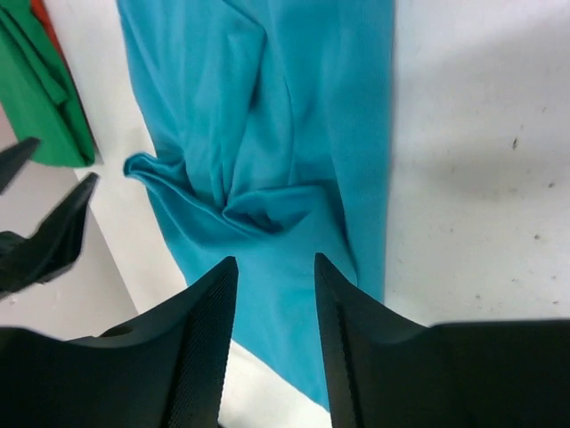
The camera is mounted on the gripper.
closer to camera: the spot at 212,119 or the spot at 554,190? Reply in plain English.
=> Of the spot at 212,119 and the spot at 554,190, the camera is closer to the spot at 554,190.
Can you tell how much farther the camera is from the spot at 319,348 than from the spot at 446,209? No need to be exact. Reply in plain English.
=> How much farther the spot at 319,348 is than the spot at 446,209 from the camera: 4 inches.
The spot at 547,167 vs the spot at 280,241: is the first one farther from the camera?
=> no
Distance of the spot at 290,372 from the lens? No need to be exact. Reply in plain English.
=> Seen from the camera, the spot at 290,372 lies at a depth of 12 inches.
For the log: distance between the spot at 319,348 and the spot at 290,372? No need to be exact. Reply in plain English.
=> Measured point to point, the spot at 319,348 and the spot at 290,372 are 2 inches apart.
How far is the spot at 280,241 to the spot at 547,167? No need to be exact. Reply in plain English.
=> The straight-line distance between the spot at 280,241 and the spot at 547,167 is 6 inches.
